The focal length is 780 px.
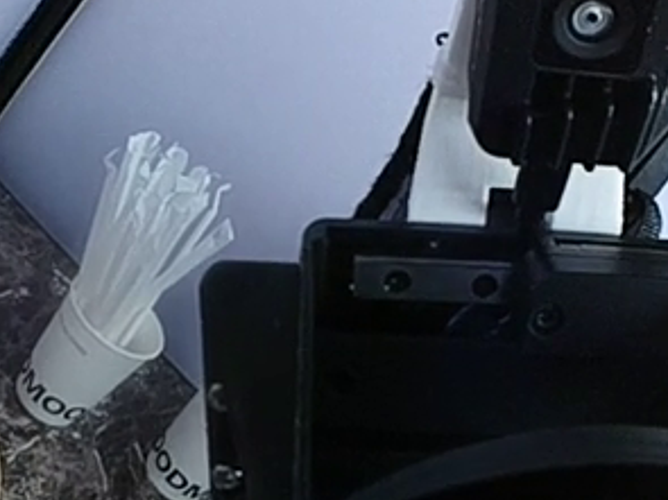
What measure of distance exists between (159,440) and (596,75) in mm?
583

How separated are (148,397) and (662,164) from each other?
57.9 cm

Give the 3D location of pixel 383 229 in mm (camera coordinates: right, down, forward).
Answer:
(11, -4, 169)

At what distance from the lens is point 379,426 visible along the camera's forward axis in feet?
0.539

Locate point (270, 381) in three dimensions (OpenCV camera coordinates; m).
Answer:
(-0.011, 0.022, 0.131)

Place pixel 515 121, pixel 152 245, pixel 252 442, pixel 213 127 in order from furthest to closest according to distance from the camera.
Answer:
1. pixel 213 127
2. pixel 152 245
3. pixel 515 121
4. pixel 252 442

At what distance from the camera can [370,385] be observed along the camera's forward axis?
0.541 ft

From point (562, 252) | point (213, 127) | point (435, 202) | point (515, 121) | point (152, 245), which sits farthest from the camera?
point (213, 127)

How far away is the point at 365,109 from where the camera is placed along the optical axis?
0.789 meters

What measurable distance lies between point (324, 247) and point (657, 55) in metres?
0.079

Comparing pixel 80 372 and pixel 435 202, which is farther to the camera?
pixel 80 372

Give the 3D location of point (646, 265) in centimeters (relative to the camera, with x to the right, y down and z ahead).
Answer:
(6.9, 0.3, 16.2)

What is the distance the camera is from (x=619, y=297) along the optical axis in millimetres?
156

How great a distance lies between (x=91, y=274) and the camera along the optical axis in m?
0.555

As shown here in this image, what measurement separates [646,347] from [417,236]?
56 mm

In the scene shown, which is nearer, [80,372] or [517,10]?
[517,10]

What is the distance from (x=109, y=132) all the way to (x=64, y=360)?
36.7 centimetres

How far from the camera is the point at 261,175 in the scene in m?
0.824

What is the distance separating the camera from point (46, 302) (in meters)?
0.715

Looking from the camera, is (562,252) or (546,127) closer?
(546,127)

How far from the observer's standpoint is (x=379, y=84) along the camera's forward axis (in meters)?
0.782

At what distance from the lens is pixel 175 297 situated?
0.866 meters

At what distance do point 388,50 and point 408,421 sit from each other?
0.657 metres
